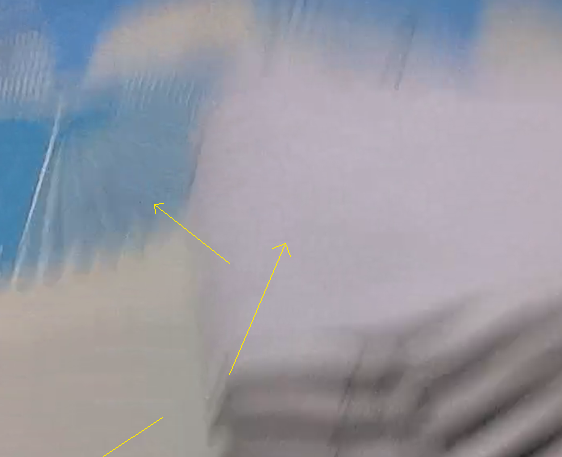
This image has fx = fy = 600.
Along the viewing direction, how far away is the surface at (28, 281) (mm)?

~275 mm

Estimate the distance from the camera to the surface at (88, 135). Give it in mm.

~355 mm

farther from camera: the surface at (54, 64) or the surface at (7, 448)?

the surface at (54, 64)

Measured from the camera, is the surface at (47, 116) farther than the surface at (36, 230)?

yes

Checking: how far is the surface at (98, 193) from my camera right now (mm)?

~320 mm

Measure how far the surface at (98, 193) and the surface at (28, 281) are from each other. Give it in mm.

~67 mm

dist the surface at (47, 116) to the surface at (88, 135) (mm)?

~39 mm

